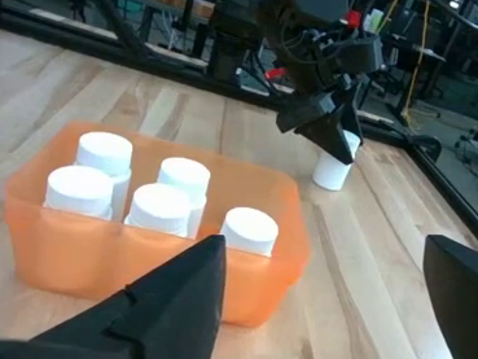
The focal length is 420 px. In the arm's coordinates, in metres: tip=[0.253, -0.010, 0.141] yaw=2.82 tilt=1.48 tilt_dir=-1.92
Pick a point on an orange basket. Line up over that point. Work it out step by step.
Orange basket: pixel (163, 235)
Spot straight below the gripper: below the image
Offset right in the image ~ -0.062 m
Offset up in the image ~ 0.113 m
Image right, in the arm's axes = (cos(yaw), sin(yaw)) = (cos(2.82), sin(2.82)) = (-0.949, 0.316)
Image up, in the arm's axes = (-sin(yaw), cos(yaw)) = (-0.316, -0.949)
Move = offset right * image right + offset up * image up = -0.062 * (-0.949, 0.316) + 0.113 * (-0.316, -0.949) = (0.023, -0.127) m
New position = tip + move = (0.253, -0.010) + (0.023, -0.127) = (0.276, -0.137) m
Length of the move = sqrt(0.023**2 + (-0.127)**2) = 0.129 m
Lined up already (within 0.02 m)? 0.129 >= 0.02, so no
